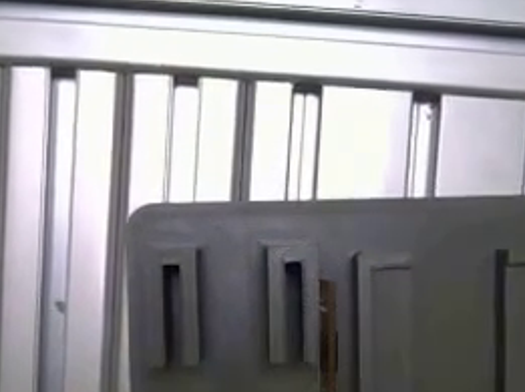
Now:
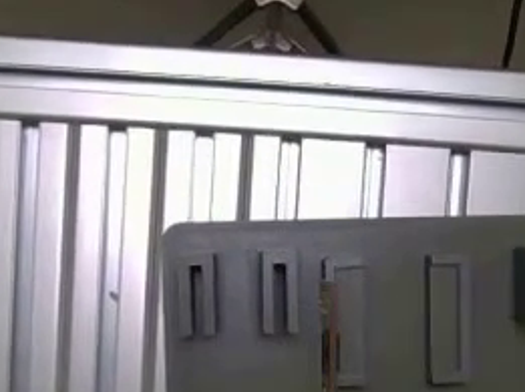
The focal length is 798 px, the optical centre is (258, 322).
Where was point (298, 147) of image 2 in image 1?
[318, 99]
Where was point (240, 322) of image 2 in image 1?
[236, 345]
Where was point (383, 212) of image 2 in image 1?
[435, 189]
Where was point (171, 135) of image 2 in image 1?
[140, 81]
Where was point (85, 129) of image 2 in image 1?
[18, 73]
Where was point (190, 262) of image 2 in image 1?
[164, 260]
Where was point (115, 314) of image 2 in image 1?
[62, 331]
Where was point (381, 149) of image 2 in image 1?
[433, 102]
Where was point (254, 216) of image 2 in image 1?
[256, 194]
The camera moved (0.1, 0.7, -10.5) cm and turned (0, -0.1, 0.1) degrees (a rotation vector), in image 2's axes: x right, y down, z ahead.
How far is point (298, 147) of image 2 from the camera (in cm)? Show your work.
In image 1: (318, 99)
Lens distortion: small
With the camera's turn undone = (318, 99) rotated by (0, 0.1, -0.1) degrees = (319, 99)
Disparity in y = 99 − 147 = -48 px
Pixels from centre = 99 − 322 = -223 px
Depth = (focal length × move down − pixels from centre × move ahead) / disparity = (798 × 0.7 − (-223) × (-10.5)) / (-48) = (558.6 − 2341.5) / (-48) = -1782.9 / (-48) = 37.1 cm
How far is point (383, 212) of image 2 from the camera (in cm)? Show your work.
In image 1: (435, 189)
Lens distortion: small
With the camera's turn undone = (435, 189) rotated by (0, 0.1, -0.1) degrees = (436, 189)
Disparity in x = 436 − 383 = 53 px
Pixels from centre = 436 − 258 = 178 px
Depth = (focal length × move right − pixels from centre × move ahead) / disparity = (798 × 0.1 − 178 × (-10.5)) / 53 = (79.8 − (-1869)) / 53 = 1948.8 / 53 = 36.8 cm
